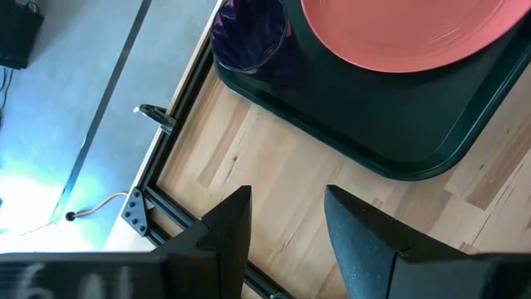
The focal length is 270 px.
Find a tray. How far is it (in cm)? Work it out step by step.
Location: (402, 120)
Edges: (225, 83), (503, 99)
Apparent size = sqrt((503 - 225)^2 + (99 - 83)^2) = 278 px
Physical size ≈ 32.7 cm
Distance from the camera = focal length * physical size / apparent size = 270 * 32.7 / 278 = 31.8 cm
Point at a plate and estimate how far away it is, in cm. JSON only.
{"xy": [392, 36], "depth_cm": 32.4}
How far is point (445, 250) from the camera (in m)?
0.060
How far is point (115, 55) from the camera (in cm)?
171.7
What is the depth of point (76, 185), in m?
1.809
